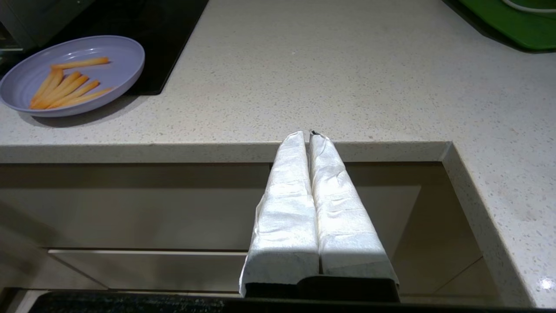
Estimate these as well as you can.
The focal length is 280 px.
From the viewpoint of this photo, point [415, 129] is 275 mm away.
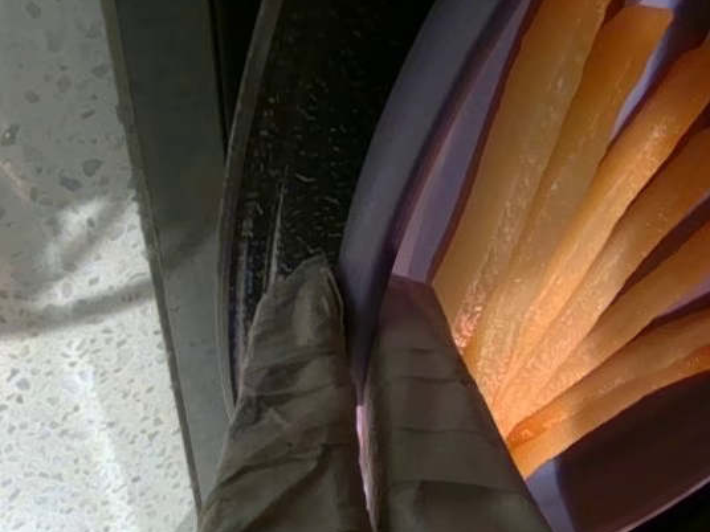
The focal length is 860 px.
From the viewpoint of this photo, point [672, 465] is 241 mm away.
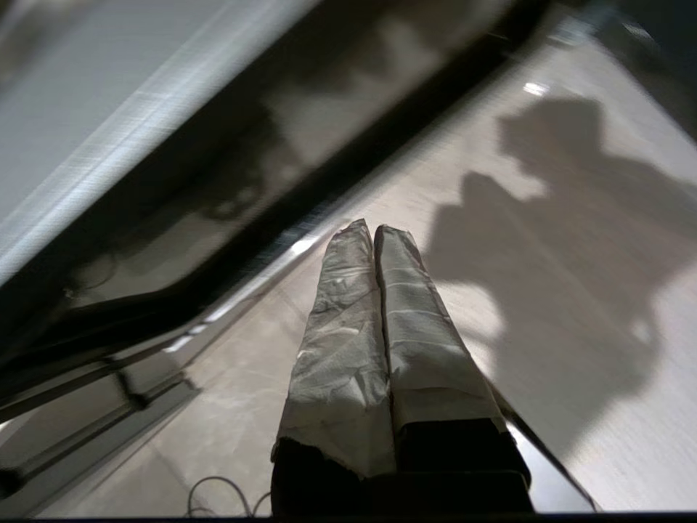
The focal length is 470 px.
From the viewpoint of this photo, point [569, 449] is 362 mm away.
